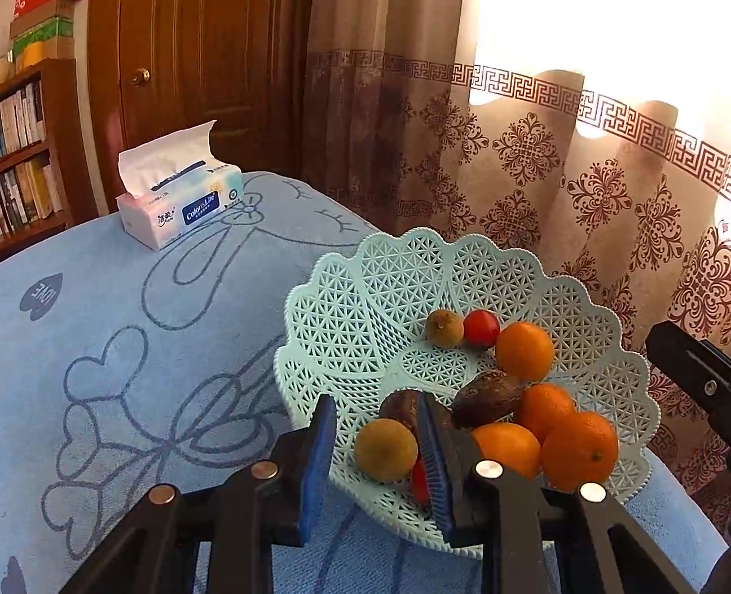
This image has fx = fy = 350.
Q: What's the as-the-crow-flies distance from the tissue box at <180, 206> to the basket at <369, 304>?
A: 0.23 m
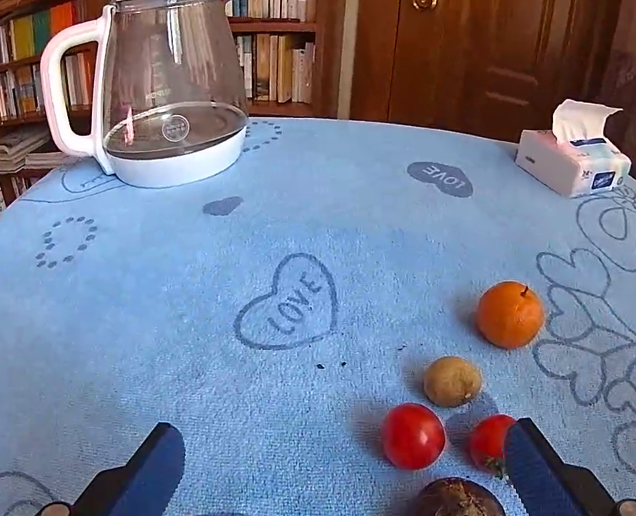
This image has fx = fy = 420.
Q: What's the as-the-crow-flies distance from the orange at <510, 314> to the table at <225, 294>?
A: 0.17 m
